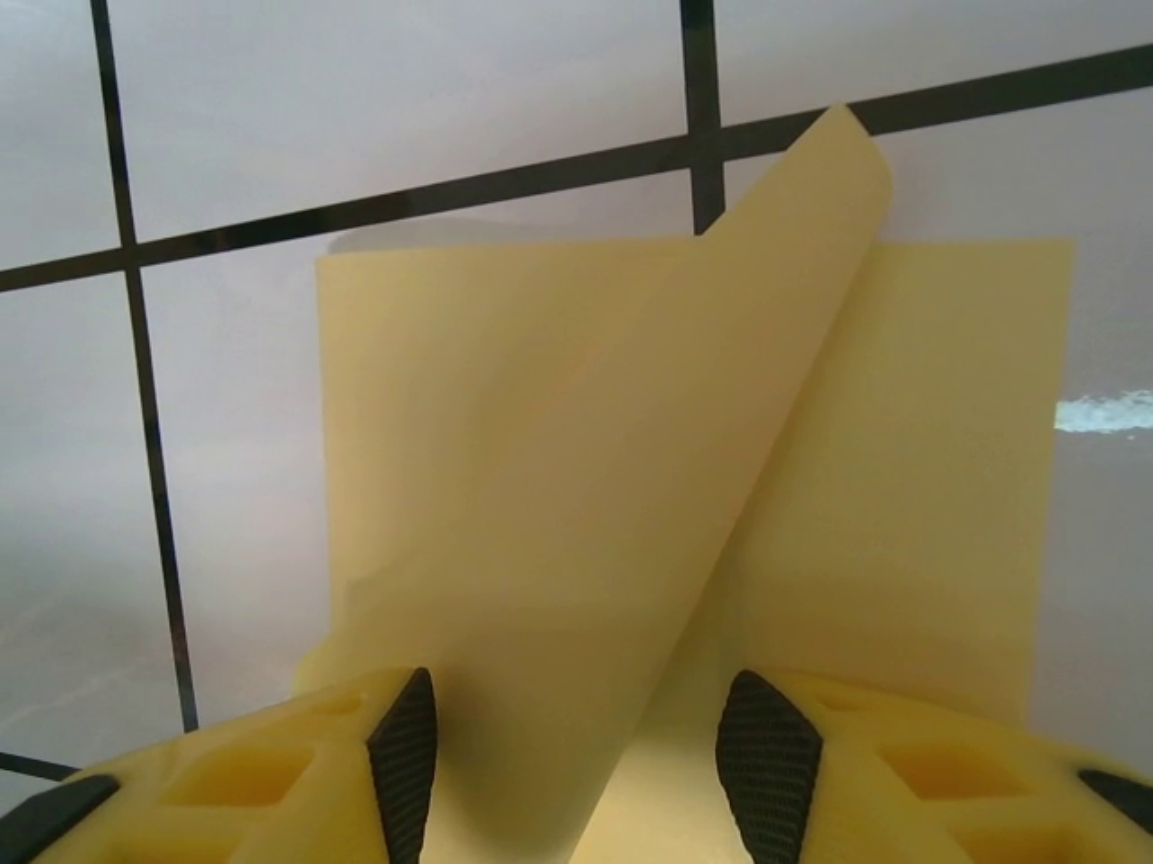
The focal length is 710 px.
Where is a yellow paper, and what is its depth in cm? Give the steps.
Position in the image: (546, 611)
Edge pixels: (441, 751), (872, 148)
Span in the image = √((872 − 441)² + (751 − 148)²) = 741 px
Physical span ≈ 9.8 cm
Distance from the camera = focal length × physical span / span in the image = 710 × 9.8 / 741 = 9.4 cm
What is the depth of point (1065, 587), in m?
0.076
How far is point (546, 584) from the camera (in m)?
0.096
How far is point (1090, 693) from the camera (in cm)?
7.6
